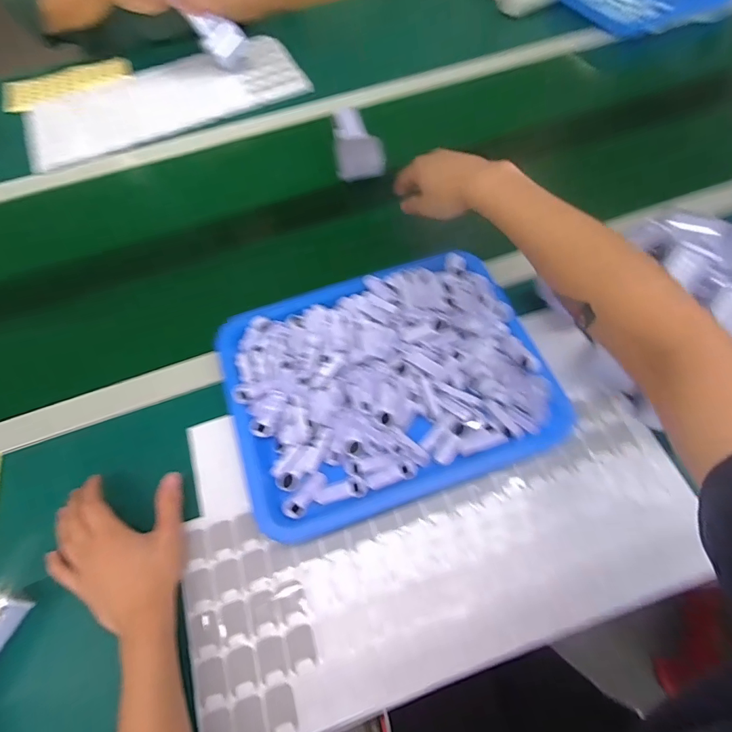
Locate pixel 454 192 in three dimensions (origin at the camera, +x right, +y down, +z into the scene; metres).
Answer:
(0.086, -0.168, 0.411)

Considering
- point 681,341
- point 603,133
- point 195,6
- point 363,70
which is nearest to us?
point 681,341

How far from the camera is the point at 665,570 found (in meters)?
0.371

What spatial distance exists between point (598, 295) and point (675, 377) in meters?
0.078

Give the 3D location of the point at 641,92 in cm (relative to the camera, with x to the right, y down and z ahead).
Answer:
(75.8, -75.3, 116.4)

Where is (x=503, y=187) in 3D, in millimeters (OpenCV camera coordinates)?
(122, -158, 373)

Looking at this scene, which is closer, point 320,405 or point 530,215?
point 530,215

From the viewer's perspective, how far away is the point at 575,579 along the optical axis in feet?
1.255

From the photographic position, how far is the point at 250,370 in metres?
0.467

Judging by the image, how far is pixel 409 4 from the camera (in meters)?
1.008

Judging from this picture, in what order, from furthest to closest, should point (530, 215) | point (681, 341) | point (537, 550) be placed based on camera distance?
1. point (537, 550)
2. point (530, 215)
3. point (681, 341)

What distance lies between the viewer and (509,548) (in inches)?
15.79

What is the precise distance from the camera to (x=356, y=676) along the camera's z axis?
359mm

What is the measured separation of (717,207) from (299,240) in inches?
23.55

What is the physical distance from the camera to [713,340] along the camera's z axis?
0.901 feet

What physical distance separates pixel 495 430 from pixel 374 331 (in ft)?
0.545

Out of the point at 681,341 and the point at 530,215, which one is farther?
the point at 530,215

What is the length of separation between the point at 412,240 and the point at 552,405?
391 mm

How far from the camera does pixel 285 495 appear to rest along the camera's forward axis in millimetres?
423

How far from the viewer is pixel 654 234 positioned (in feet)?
1.595

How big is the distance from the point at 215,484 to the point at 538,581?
333 millimetres

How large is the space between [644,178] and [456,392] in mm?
537

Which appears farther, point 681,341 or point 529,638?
point 529,638
